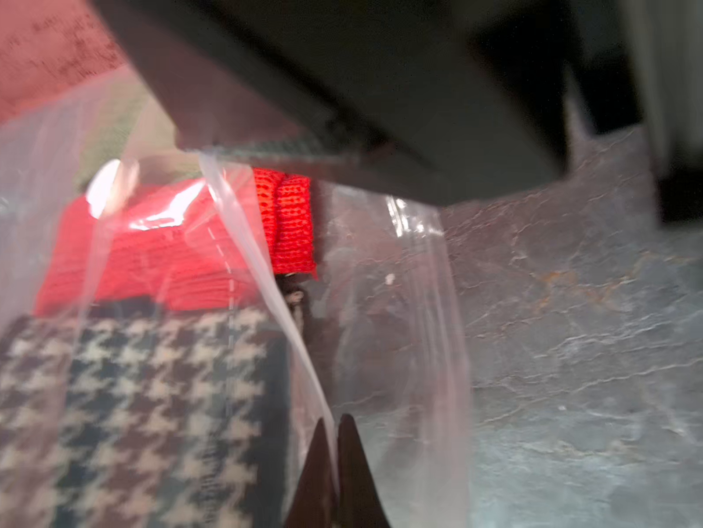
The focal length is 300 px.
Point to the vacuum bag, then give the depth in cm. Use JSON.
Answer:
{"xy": [401, 297], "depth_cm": 19.8}

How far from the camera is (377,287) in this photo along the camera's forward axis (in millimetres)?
204

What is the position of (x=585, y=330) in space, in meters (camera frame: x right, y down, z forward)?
(0.131, 0.035, 0.173)

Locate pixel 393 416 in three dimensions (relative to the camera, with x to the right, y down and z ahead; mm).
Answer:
(25, 85, 179)

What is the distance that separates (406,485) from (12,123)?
1.982ft

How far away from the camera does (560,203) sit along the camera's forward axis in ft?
0.645

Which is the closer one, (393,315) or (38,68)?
(393,315)

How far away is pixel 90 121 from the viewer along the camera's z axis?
335mm

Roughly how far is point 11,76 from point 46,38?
9.4 cm

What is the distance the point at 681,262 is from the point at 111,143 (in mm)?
488

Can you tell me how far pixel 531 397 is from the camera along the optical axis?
0.168m

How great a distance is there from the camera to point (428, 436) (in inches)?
6.79

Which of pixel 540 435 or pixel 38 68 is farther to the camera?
pixel 38 68

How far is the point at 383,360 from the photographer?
0.621 feet

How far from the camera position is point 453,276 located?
0.196 meters

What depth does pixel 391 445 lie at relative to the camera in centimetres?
17.5

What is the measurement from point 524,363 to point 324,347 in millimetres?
119
